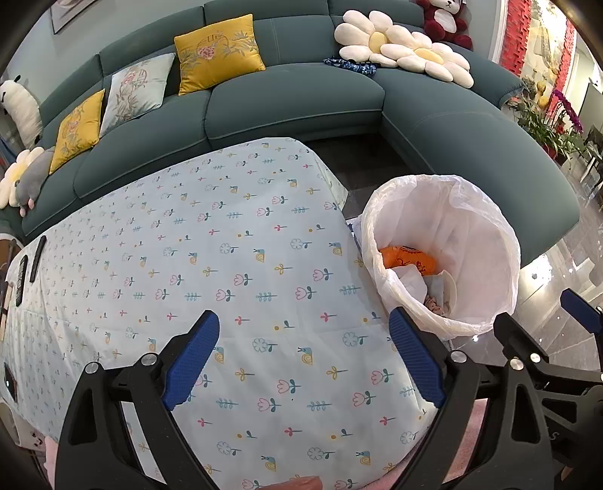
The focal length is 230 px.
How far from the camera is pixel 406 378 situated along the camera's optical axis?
201 millimetres

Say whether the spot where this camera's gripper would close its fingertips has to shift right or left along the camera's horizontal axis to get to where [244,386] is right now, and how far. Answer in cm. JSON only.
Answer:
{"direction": "left", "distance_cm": 6.1}

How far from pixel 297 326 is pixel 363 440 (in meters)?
0.150

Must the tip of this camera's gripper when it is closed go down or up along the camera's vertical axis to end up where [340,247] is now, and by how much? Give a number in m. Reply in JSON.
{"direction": "up", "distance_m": 0.032}

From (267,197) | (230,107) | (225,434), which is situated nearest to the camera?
(225,434)

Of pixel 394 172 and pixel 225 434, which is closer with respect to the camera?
pixel 225 434

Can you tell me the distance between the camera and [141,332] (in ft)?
0.790

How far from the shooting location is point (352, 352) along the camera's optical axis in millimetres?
223

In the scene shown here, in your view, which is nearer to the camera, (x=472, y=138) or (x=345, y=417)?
(x=345, y=417)

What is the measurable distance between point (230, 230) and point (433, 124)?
0.667 meters

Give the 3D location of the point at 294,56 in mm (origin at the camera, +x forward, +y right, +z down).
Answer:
(924, -38, -992)

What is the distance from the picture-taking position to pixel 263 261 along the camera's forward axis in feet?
0.951

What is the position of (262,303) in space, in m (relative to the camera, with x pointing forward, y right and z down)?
(0.260, -0.046, 0.067)

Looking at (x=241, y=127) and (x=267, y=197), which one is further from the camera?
(x=241, y=127)

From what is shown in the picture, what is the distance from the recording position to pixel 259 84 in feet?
2.438

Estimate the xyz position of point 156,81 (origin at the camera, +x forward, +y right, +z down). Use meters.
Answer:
(0.731, -0.692, -0.776)

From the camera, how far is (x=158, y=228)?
334 millimetres

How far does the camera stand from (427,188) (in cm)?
32.9

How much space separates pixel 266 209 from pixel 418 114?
0.645 meters

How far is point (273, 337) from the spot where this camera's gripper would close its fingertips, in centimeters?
13.0

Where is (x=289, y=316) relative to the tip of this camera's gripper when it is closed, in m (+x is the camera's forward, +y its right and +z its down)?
(0.120, -0.014, 0.045)

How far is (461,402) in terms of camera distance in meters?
0.046

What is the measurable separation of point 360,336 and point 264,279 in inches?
5.13

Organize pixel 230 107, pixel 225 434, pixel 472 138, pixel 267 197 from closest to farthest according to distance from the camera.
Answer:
pixel 225 434, pixel 267 197, pixel 472 138, pixel 230 107

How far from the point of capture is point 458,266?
364 mm

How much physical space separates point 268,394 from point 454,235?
1.266 ft

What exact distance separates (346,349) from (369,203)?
180 millimetres
